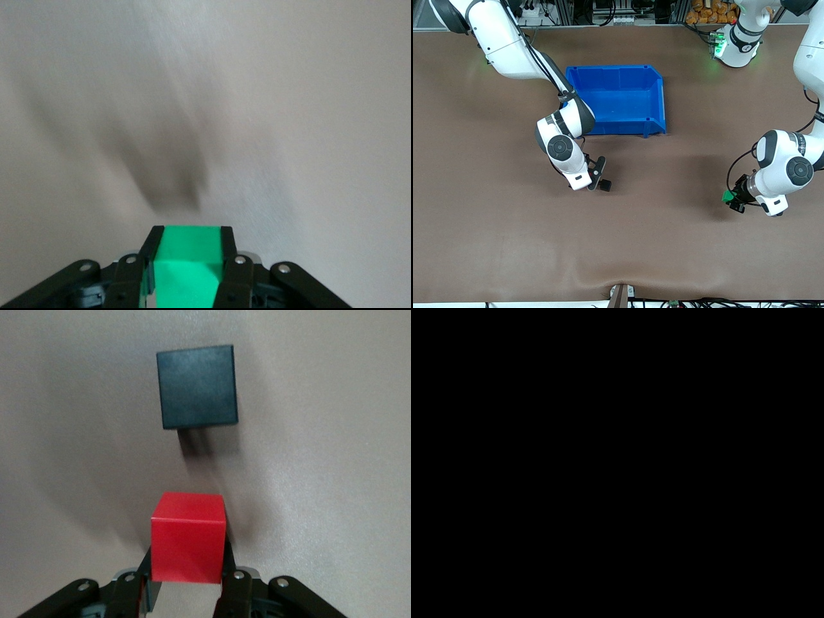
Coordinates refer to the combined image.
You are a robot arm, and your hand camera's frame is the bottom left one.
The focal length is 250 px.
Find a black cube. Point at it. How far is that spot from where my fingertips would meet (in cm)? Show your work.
Where the fingertips would meet: at (191, 555), depth ≈ 16.4 cm
Black cube: at (197, 386), depth ≈ 10.1 cm
Forward = object depth - fingertip depth = 10.1 - 16.4 = -6.3 cm
Right of the fingertips ≈ 0.7 cm
Down from the fingertips ≈ -9.2 cm
Distance = sqrt(forward^2 + right^2 + down^2) = sqrt((-6.3)^2 + 0.7^2 + (-9.2)^2) = 11.2 cm
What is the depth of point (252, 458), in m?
0.146
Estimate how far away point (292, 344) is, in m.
0.137
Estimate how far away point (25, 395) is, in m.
0.151
